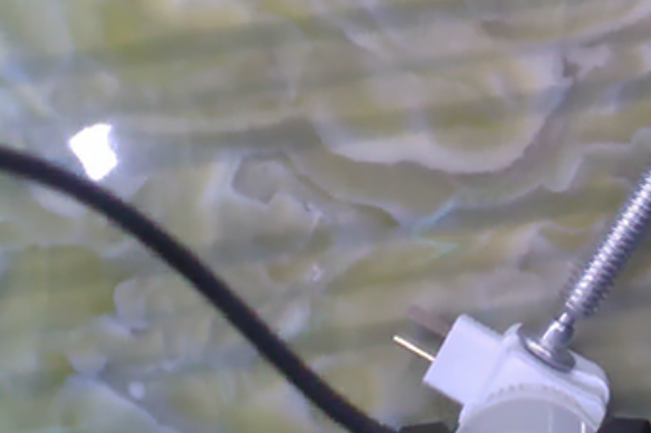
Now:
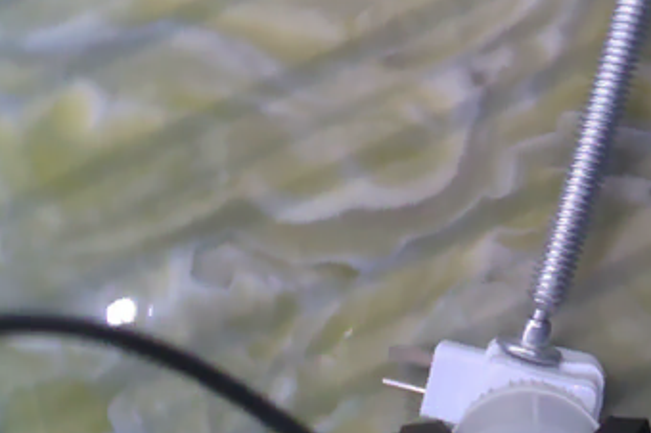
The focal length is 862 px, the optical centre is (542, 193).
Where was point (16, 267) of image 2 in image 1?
[60, 121]
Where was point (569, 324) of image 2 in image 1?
[587, 332]
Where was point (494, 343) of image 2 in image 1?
[513, 333]
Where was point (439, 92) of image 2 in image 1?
[527, 72]
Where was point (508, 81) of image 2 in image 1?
[598, 81]
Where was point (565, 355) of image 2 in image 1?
[578, 362]
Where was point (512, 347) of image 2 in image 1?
[530, 343]
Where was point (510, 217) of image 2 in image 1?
[560, 213]
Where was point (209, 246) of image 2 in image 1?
[258, 157]
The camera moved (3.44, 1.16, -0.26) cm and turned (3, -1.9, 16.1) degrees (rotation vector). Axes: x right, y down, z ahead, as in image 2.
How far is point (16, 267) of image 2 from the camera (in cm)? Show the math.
In image 1: (60, 121)
Lens distortion: small
With the camera's turn undone = (60, 121) rotated by (-3, 1.9, -16.1) degrees = (101, 297)
Parallax in x = 101 - 16 = 85 px
Pixels from centre = 101 - 542 = -441 px
Depth = (focal length * move right - pixels from centre * move ahead) / parallax = (862 * 3.44 - (-441) * (-0.26)) / 85 = (2965.28 - 114.66) / 85 = 2850.62 / 85 = 33.5 cm
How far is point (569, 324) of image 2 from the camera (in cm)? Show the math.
In image 1: (587, 332)
Lens distortion: small
With the camera's turn undone = (587, 332) rotated by (-3, 1.9, -16.1) degrees = (660, 356)
Parallax in x = 660 - 569 = 91 px
Pixels from centre = 660 - 542 = 118 px
Depth = (focal length * move right - pixels from centre * move ahead) / parallax = (862 * 3.44 - 118 * (-0.26)) / 91 = (2965.28 - (-30.68)) / 91 = 2995.96 / 91 = 32.9 cm
